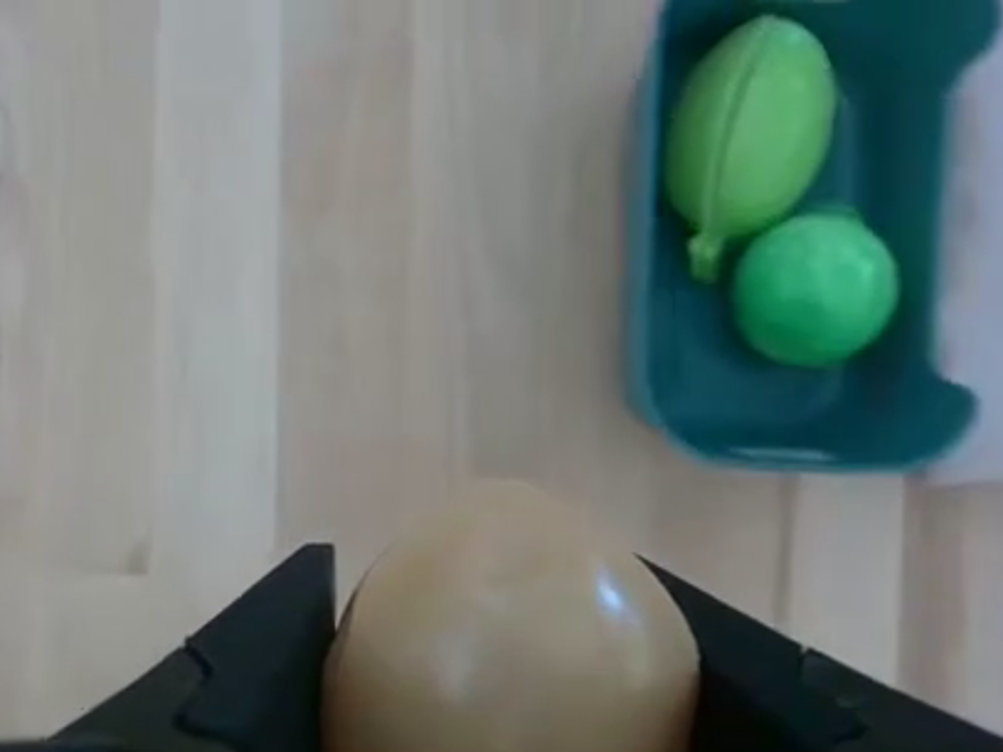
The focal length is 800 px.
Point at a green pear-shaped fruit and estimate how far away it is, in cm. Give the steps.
Pixel: (757, 102)
Opposite edges: (673, 114), (809, 183)
Size in pixels = sqrt((809 - 673)**2 + (183 - 114)**2) = 153 px
Real size ~ 5.0 cm
Depth = focal length * real size / size in pixels = 800 * 5.0 / 153 = 26.1 cm
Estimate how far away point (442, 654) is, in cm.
7.5
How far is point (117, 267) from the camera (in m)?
0.291
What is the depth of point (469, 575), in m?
0.079
